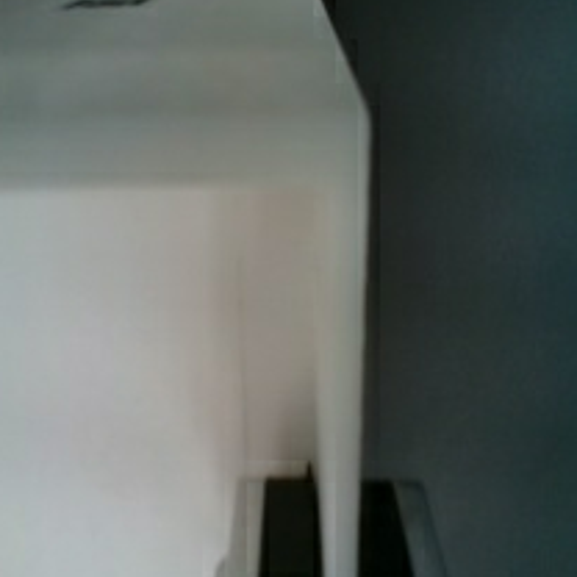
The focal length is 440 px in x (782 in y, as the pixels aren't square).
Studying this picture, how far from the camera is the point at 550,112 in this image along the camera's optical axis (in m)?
0.167

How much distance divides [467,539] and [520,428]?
40mm

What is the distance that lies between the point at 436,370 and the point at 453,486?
0.124 ft

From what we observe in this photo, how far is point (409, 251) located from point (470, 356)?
0.136 ft

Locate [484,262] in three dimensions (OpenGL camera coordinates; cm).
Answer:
(8.1, 0.6, -18.2)

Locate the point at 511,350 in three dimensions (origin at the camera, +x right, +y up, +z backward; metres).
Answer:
(0.098, -0.015, -0.191)

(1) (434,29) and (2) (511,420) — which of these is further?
(2) (511,420)

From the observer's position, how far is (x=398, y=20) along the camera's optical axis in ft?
0.521

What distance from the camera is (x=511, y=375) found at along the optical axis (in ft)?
0.637

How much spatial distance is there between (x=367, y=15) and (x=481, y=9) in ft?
0.137

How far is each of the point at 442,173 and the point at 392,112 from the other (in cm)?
2.5

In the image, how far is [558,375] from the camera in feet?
0.637

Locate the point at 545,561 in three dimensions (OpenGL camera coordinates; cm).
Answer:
(12.8, -7.7, -21.9)

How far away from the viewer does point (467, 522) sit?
0.697ft

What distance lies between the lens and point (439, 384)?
0.195 meters

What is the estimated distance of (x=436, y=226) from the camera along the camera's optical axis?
0.582 ft

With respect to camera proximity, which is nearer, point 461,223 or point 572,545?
point 461,223

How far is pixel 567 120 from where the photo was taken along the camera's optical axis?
16.7cm

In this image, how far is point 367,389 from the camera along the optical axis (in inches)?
7.28
